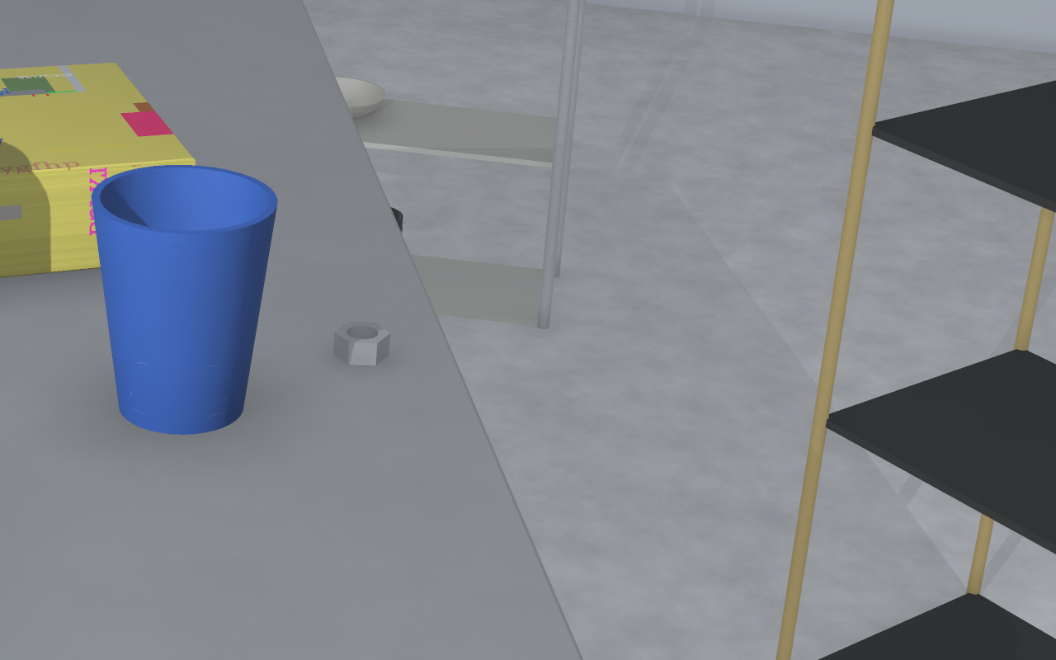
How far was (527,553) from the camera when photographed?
2.453 feet

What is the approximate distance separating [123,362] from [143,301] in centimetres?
3.2

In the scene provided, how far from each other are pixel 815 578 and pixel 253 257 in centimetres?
152.8

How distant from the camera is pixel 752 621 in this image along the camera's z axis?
2149mm

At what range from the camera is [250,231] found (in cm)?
77.3

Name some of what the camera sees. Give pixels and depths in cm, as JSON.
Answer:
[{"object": "cup", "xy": [182, 290], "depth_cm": 77.2}]

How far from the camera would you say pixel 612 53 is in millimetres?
3765

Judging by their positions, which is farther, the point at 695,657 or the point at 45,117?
the point at 695,657

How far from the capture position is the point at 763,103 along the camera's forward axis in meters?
3.59

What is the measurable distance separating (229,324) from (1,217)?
0.531ft

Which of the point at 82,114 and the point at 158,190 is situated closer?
the point at 158,190

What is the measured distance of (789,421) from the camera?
2.55 metres

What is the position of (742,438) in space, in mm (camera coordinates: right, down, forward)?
(244, 124, 2501)

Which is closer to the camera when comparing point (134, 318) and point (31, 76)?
point (134, 318)

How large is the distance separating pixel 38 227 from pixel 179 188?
0.12 metres

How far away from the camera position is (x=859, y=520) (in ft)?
7.71

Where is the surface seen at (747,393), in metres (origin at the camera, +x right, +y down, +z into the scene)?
(0.260, 0.075, 2.608)

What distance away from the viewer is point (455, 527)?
29.92 inches
